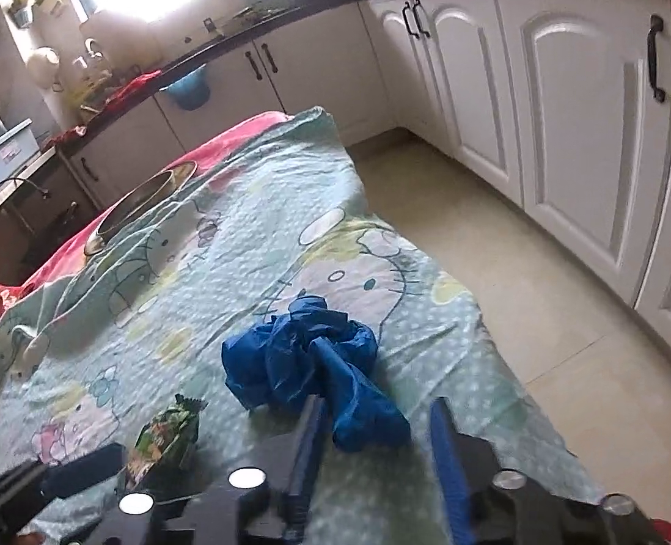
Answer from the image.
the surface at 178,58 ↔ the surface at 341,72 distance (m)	0.91
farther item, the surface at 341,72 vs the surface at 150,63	surface at 150,63
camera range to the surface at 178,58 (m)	1.56
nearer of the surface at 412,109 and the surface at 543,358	surface at 543,358
